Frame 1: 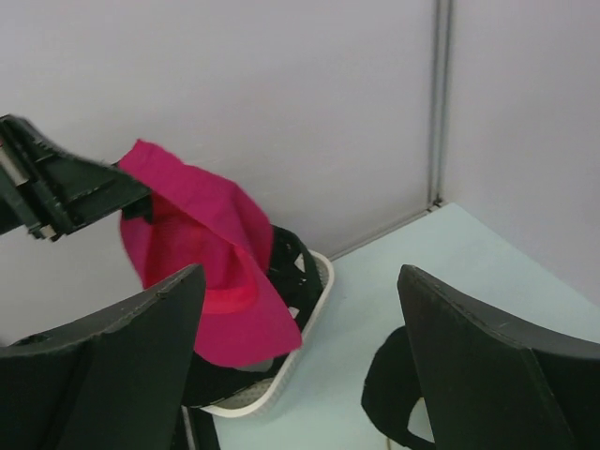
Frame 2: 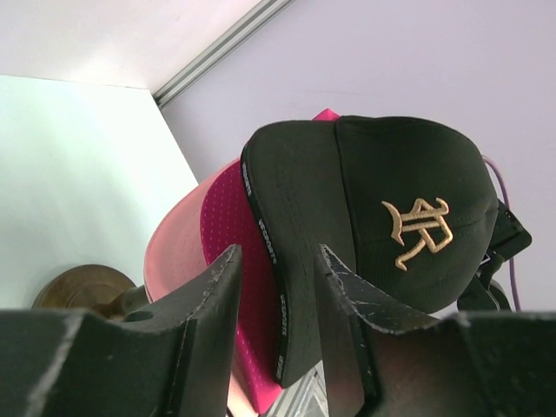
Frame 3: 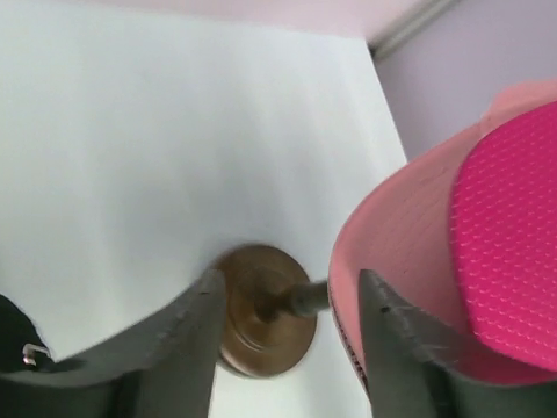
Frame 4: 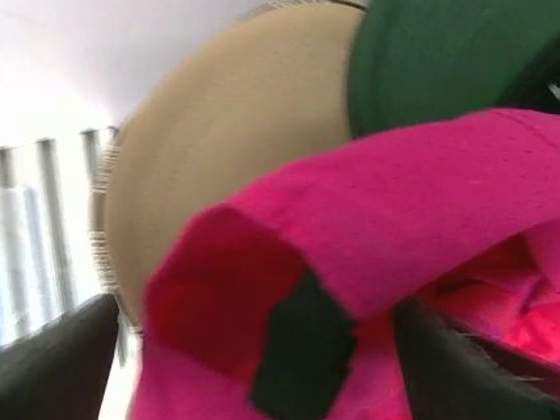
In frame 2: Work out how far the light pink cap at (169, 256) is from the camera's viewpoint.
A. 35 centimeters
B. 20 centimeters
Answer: B.
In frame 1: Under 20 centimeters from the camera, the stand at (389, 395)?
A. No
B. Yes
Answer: A.
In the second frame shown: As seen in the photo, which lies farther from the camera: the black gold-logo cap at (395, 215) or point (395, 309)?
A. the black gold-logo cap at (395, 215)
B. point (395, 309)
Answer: A.
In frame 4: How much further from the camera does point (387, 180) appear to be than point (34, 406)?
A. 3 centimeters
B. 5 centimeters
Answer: A.
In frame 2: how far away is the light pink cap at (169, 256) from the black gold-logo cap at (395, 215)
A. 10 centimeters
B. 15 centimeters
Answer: B.
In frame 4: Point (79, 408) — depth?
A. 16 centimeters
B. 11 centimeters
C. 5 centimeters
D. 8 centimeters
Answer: B.
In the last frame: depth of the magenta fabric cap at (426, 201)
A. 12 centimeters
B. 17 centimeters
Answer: A.
